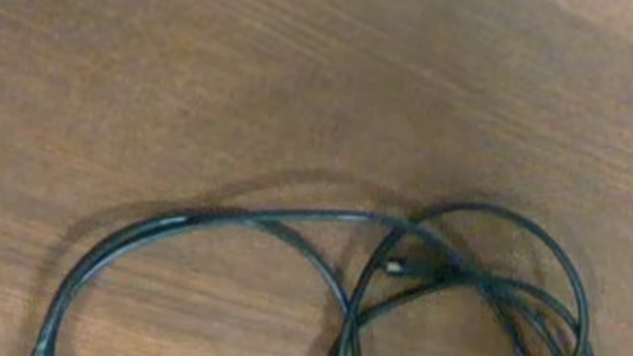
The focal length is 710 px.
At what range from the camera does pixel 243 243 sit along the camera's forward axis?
15.29 inches

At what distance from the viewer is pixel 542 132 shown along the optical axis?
45.1cm

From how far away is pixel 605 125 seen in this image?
46.5 centimetres

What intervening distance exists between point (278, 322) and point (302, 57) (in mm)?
152

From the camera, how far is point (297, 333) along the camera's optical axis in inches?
15.29

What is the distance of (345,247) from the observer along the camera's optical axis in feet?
1.32

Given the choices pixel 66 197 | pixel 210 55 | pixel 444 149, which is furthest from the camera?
pixel 444 149

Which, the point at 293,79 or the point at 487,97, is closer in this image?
the point at 293,79

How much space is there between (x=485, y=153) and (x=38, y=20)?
26.7cm

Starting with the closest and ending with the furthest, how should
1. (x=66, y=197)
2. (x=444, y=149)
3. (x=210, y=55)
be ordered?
(x=66, y=197)
(x=210, y=55)
(x=444, y=149)

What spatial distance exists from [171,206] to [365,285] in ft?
0.38

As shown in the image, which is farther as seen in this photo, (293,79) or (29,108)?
(293,79)

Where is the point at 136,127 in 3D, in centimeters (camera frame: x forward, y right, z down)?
(38.4, -9.6, -2.7)

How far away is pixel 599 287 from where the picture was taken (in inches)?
17.48

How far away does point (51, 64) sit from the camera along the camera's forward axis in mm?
378

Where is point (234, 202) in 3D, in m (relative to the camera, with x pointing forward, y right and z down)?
(0.391, -0.044, 0.013)

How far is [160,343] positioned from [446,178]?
0.19 metres

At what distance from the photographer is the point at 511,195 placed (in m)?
0.44

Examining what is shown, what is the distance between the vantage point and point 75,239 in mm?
366

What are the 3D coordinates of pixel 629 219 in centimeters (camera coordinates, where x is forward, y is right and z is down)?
(45.9, 20.7, 2.7)

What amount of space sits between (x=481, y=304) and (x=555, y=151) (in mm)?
112

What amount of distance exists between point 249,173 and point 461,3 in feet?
0.58
